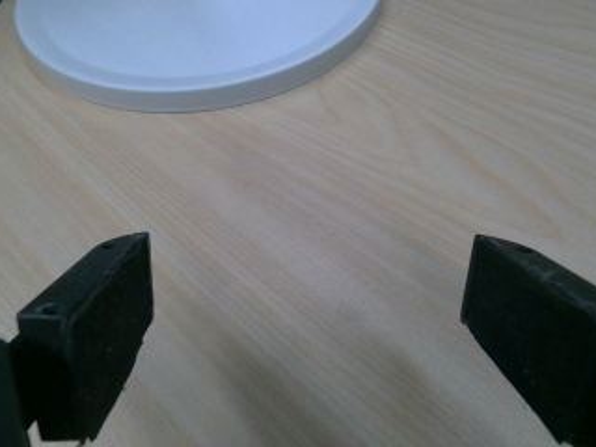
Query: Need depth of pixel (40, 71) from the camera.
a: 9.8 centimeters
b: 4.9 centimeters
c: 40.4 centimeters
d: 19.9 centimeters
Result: d
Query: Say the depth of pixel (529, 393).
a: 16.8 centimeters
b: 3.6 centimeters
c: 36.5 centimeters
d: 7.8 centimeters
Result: d
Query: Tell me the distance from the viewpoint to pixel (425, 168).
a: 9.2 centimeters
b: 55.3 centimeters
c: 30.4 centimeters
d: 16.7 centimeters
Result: d
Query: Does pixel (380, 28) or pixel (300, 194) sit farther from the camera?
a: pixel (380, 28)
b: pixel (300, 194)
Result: a
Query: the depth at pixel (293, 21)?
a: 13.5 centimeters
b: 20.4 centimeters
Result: b
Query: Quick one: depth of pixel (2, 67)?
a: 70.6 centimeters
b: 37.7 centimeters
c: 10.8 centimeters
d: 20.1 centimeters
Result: d
